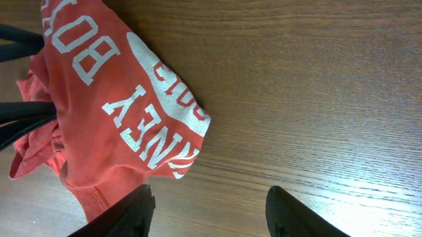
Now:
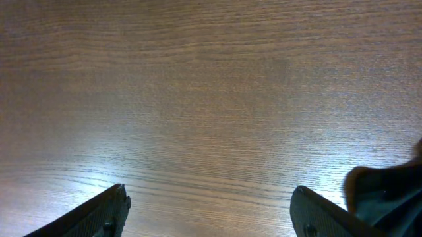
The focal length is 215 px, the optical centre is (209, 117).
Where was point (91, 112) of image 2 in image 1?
hidden
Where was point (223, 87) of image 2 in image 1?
[316, 67]
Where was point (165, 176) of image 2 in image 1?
[229, 162]
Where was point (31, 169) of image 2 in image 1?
hidden
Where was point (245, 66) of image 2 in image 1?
[347, 44]
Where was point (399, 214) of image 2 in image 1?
out of view
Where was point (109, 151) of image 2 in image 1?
hidden
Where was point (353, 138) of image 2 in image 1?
out of view
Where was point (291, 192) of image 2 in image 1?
[375, 189]
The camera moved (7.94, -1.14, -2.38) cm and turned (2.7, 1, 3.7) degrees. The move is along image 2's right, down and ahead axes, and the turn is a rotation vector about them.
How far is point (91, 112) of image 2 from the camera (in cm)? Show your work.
Match in image 1: hidden, so can't triangulate
Estimated depth ~ 27.3 cm
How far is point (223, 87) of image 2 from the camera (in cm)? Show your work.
Match in image 1: (316, 67)
Lens distortion: small
Corrected for the turn = (316, 67) rotated by (-2.7, -1, -3.7) degrees = (307, 71)
Parallax in x = 307 - 223 = 84 px
Pixels from centre = 307 - 209 = 98 px
Depth = (focal length * move right - pixels from centre * move ahead) / parallax = (215 * 7.94 - 98 * (-2.38)) / 84 = (1707.1 - (-233.24)) / 84 = 1940.34 / 84 = 23.1 cm
